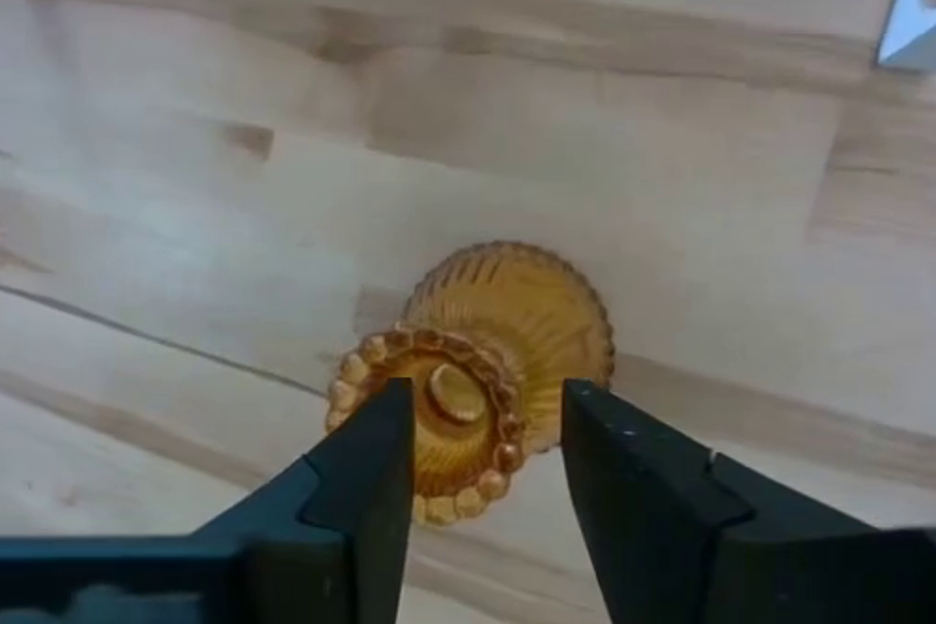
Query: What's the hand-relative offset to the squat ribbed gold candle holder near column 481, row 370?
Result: left 0.004 m, up 0.006 m, forward 0.005 m
